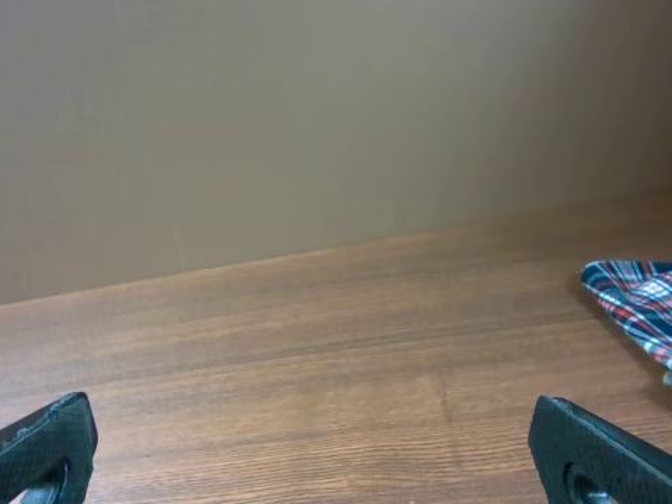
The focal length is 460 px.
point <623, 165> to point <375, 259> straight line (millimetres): 353
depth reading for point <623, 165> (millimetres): 605
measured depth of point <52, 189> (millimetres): 579
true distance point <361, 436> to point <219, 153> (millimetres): 391
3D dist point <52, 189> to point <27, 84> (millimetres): 130
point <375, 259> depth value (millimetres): 577
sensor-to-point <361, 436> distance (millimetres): 328
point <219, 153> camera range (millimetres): 570
